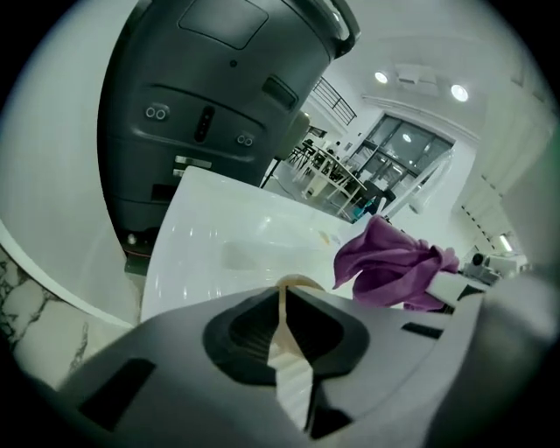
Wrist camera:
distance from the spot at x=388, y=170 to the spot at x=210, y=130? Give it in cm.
559.6 cm
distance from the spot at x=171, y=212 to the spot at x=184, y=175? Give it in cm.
7.2 cm
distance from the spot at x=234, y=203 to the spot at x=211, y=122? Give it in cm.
23.0 cm
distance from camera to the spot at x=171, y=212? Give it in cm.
11.9 cm
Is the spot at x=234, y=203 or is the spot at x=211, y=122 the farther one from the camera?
the spot at x=211, y=122
